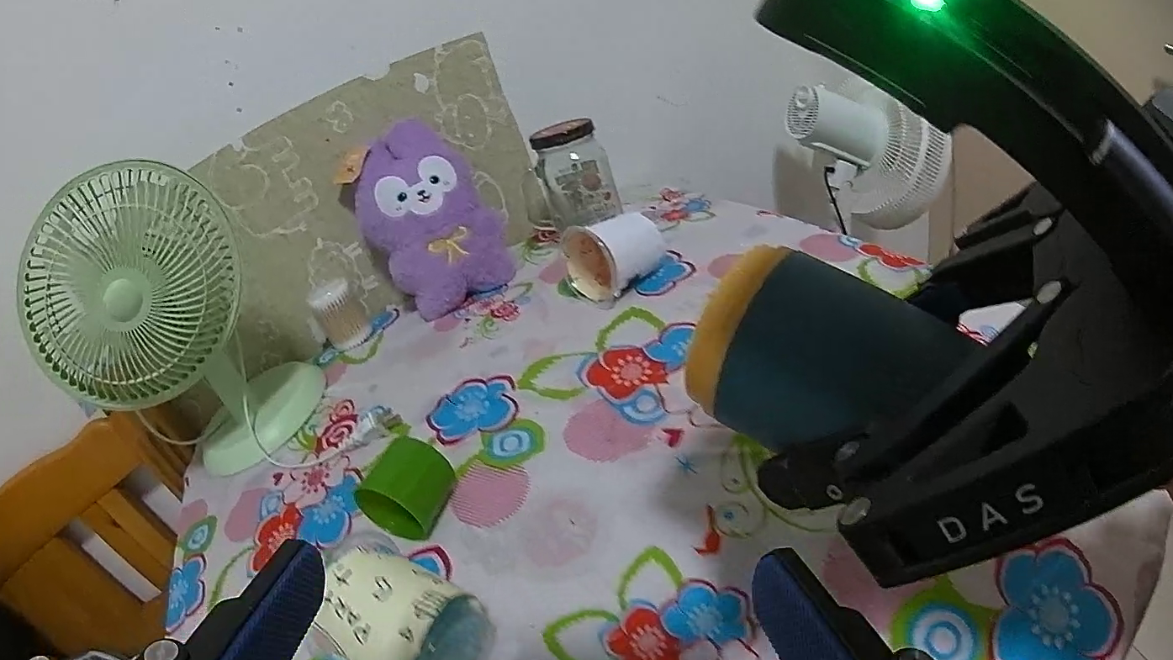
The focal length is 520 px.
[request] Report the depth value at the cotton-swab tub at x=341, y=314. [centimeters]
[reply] 56.1
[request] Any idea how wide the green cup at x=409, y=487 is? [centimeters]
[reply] 5.3
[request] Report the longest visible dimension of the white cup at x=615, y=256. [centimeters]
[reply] 9.6
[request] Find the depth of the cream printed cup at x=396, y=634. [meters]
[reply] 0.193
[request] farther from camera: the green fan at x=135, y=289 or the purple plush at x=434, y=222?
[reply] purple plush
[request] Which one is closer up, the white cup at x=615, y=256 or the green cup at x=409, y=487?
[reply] green cup
